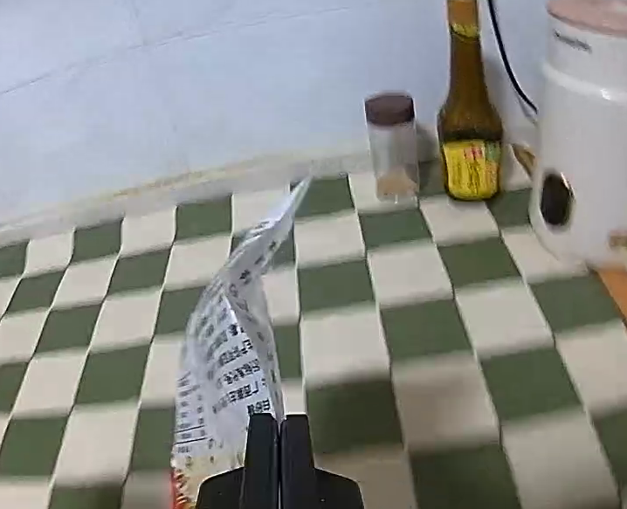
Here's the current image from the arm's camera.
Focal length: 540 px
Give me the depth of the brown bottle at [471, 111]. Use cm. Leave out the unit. 55.9
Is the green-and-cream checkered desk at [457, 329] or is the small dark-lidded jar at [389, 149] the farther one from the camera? small dark-lidded jar
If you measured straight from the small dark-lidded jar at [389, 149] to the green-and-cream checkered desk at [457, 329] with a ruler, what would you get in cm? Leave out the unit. 23.8
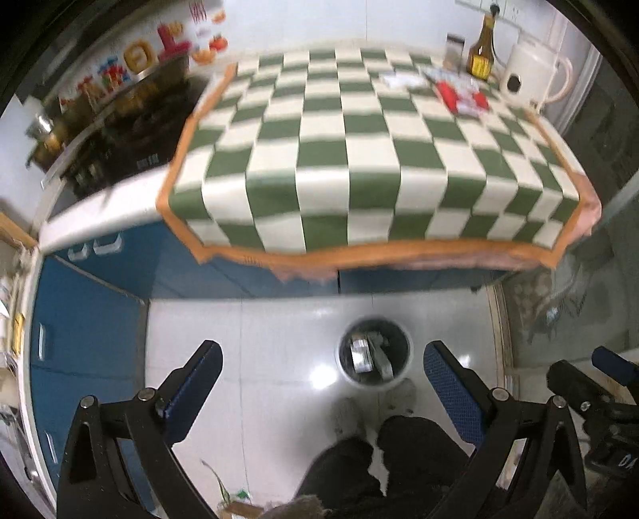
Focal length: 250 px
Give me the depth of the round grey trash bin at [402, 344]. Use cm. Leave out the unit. 77.1
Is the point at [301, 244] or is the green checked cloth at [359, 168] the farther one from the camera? point at [301, 244]
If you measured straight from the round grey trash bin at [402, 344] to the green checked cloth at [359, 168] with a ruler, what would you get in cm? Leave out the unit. 63.9
